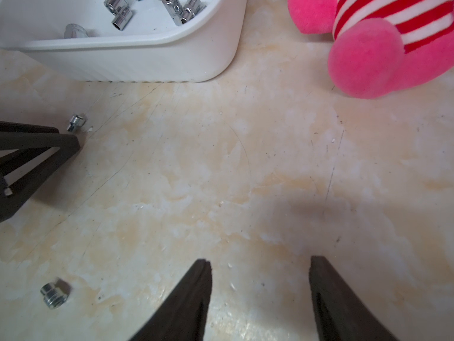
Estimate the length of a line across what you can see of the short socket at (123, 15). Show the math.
Real size ≈ 3.0 cm
Edges: (116, 27), (129, 8)
Size in the image = √((129 - 116)² + (27 - 8)²) = 23 px
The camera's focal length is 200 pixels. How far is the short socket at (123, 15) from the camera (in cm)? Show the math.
Depth = focal length · real size / size in the image = 200 · 3.0 / 23 = 26.1 cm
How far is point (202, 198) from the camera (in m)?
0.175
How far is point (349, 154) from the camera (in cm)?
16.4
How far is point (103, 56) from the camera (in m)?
0.178
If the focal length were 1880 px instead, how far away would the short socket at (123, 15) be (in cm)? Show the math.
Depth = focal length · real size / size in the image = 1880 · 3.0 / 23 = 245.2 cm
